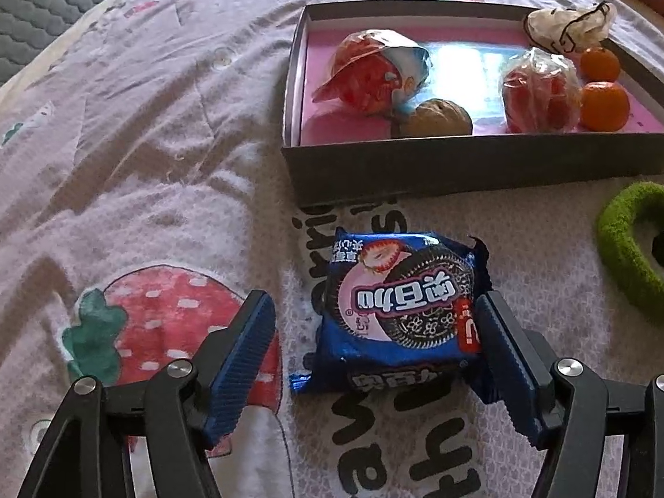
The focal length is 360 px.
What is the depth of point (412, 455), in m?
0.101
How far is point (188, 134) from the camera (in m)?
0.210
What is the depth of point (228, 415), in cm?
6.9
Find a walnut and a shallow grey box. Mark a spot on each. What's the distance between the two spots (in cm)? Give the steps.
Walnut: at (436, 116), depth ≈ 17.6 cm
Shallow grey box: at (360, 170), depth ≈ 16.4 cm
Gap in the image plane ≈ 4.8 cm
Depth gap = 17.6 - 16.4 = 1.2 cm
Distance = √(gap in the image plane² + depth gap²) = √(4.8² + 1.2²) = 4.9 cm
